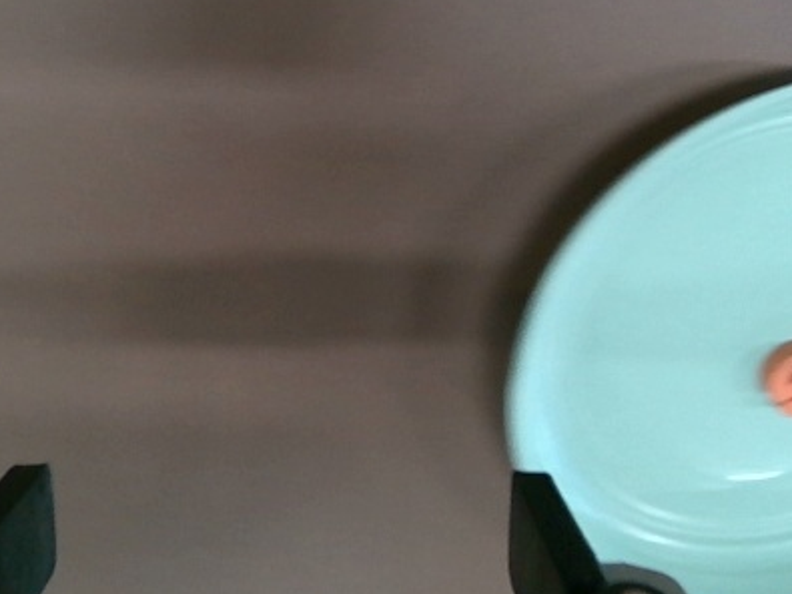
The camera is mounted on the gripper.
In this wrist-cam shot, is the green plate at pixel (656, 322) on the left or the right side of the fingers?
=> Right
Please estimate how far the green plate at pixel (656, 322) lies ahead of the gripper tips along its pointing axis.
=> Around 3.7 in
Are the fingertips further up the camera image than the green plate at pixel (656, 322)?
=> No
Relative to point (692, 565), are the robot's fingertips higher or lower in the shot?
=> Higher
